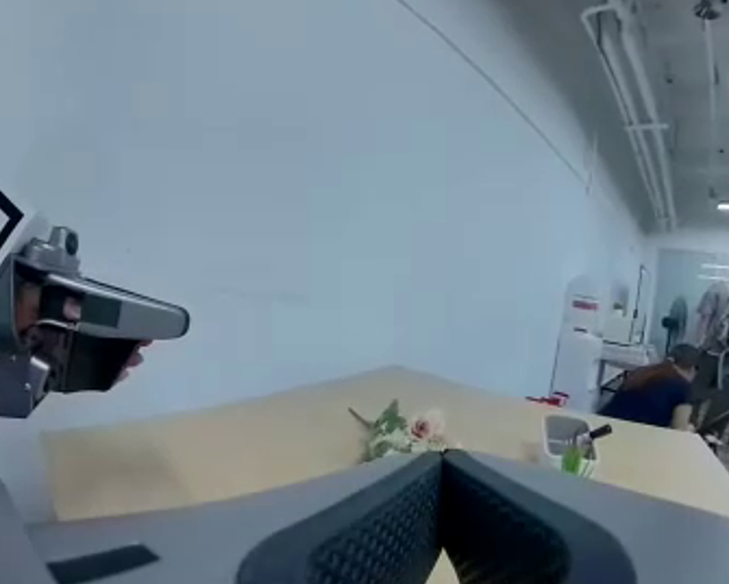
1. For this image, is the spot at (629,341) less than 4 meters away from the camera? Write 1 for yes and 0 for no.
1
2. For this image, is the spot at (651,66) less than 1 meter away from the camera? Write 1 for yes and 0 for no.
0
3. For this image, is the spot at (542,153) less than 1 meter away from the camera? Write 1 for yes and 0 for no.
0
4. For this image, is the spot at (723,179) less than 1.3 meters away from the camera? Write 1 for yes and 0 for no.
0
